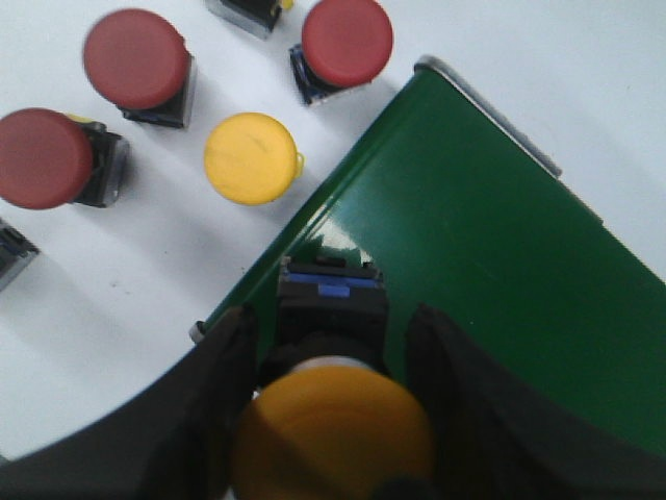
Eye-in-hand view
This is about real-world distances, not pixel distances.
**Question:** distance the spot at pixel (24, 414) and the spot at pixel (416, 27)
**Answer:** About 0.296 metres, straight-line.

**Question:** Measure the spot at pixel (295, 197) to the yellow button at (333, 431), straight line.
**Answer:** Approximately 0.197 metres.

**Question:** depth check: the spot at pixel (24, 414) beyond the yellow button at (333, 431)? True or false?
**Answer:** true

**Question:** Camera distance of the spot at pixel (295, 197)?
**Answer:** The spot at pixel (295, 197) sits about 0.282 metres away.

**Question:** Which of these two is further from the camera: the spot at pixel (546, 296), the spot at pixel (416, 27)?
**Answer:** That would be the spot at pixel (416, 27).

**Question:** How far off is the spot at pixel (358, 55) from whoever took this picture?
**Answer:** It's 0.208 metres away.

